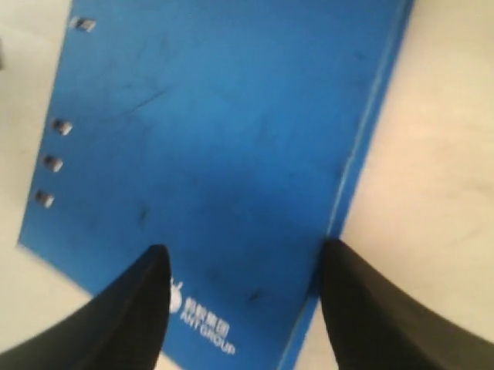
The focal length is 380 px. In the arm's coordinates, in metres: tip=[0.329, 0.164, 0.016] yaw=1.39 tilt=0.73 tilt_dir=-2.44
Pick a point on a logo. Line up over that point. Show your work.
Logo: at (202, 324)
Spot straight below the gripper: (252, 267)
Offset right in the picture ≈ -0.019 m
Offset up in the picture ≈ -0.022 m
Picture right, in the arm's axes = (cos(yaw), sin(yaw)) = (cos(1.39), sin(1.39)) = (0.180, 0.984)
Picture up, in the arm's axes = (-sin(yaw), cos(yaw)) = (-0.984, 0.180)
Move = offset right × picture right + offset up × picture up = -0.019 × (0.180, 0.984) + (-0.022) × (-0.984, 0.180) = (0.018, -0.023) m
Goal = tip + move = (0.329, 0.164) + (0.018, -0.023) = (0.347, 0.141) m
Length of the move = √(0.018² + (-0.023)²) = 0.029 m
Lined up already (within 0.02 m)? 0.029 ≥ 0.02, so no
